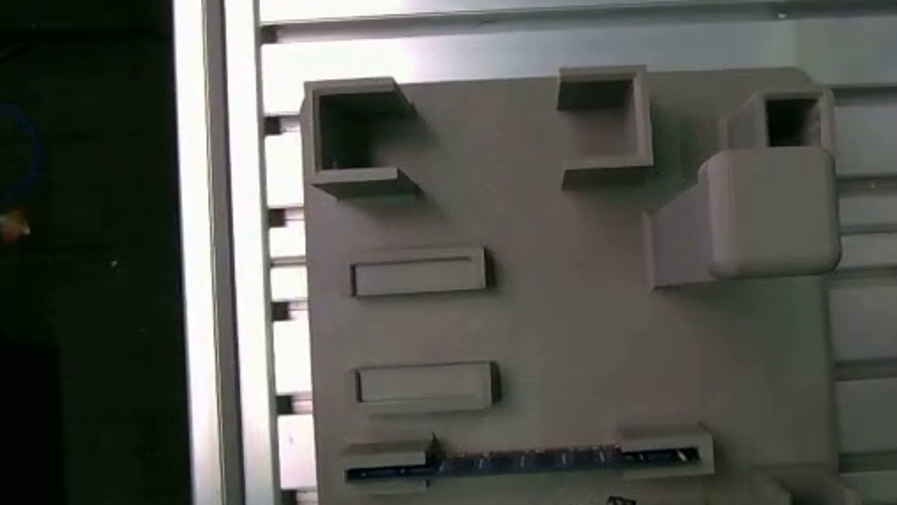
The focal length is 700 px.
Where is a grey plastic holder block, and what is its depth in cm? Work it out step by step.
Pixel: (433, 269)
Endpoints: (351, 275), (486, 266)
Size in pixels = √((486 − 351)² + (275 − 266)²) = 135 px
Actual size ≈ 5.5 cm
Distance = focal length × actual size / size in pixels = 700 × 5.5 / 135 = 28.5 cm
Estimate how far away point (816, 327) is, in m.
0.30
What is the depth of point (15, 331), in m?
1.11
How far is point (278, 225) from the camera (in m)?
0.30
